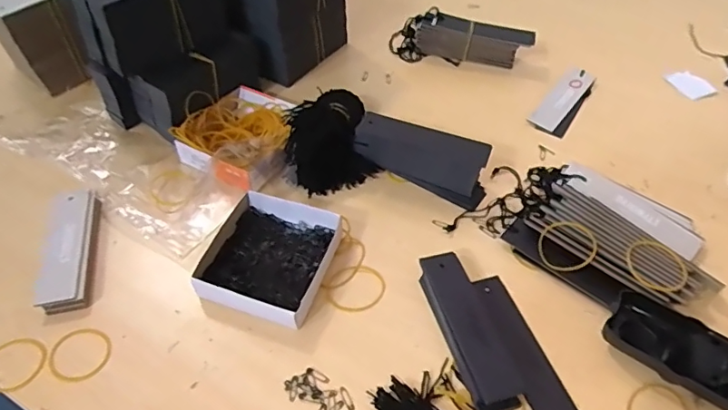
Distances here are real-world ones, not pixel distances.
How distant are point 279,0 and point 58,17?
0.879ft

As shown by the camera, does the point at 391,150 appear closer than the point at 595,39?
Yes

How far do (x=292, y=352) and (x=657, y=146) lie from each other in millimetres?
451

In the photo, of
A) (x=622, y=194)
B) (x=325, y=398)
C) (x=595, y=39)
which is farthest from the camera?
(x=595, y=39)

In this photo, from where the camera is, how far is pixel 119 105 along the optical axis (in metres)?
0.545

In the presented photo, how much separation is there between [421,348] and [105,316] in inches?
10.37

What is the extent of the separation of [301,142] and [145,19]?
0.188 m

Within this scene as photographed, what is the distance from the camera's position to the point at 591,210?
1.531 ft

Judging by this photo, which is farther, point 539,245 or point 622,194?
point 622,194

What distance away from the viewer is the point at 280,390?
38.3 centimetres

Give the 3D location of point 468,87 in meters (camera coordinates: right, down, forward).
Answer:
(0.131, -0.146, 0.636)

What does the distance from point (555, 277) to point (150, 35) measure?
0.439 metres

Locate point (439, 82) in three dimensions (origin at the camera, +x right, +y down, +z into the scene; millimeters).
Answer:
(96, -155, 645)

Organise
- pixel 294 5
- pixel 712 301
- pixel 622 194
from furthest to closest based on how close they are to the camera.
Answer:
pixel 294 5, pixel 622 194, pixel 712 301

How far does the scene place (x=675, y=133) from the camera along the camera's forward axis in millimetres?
576

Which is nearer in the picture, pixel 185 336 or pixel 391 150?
pixel 185 336

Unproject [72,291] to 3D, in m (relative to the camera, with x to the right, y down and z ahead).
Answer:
(-0.240, 0.071, 0.421)

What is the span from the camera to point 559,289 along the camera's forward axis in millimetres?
432

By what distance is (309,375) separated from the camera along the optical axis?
391 millimetres

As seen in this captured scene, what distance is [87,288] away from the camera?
0.436 m

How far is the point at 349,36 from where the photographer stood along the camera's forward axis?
68.4cm

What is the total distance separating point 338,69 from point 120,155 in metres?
0.279

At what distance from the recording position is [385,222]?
49.4cm
